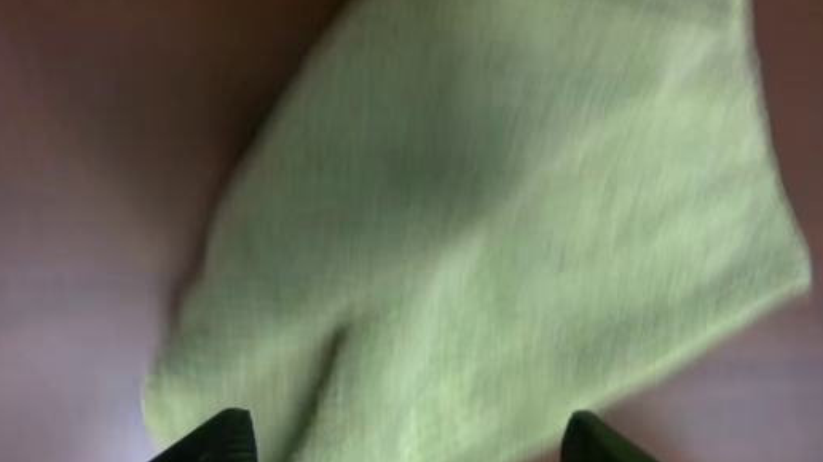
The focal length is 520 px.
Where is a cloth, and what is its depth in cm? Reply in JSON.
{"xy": [511, 239], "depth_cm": 20.3}
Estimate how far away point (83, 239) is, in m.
0.152
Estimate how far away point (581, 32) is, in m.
0.198
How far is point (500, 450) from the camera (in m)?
0.220
